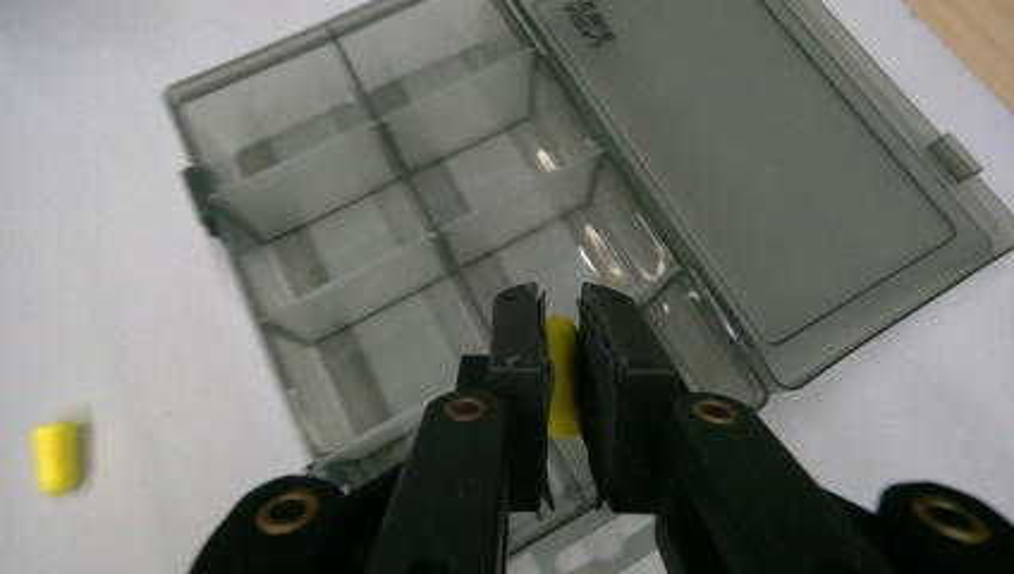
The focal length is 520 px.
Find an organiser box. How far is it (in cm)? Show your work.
Position in the image: (359, 204)
Endpoints: (235, 268), (937, 130)
Span in pixels = √((937 − 235)² + (268 − 130)²) = 715 px
True span ≈ 28.7 cm
Distance = focal length × true span / span in pixels = 520 × 28.7 / 715 = 20.9 cm
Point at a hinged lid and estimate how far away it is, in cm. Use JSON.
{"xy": [766, 180], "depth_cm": 21.8}
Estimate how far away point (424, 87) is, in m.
0.235
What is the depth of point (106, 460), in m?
0.193
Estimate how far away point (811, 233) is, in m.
0.210
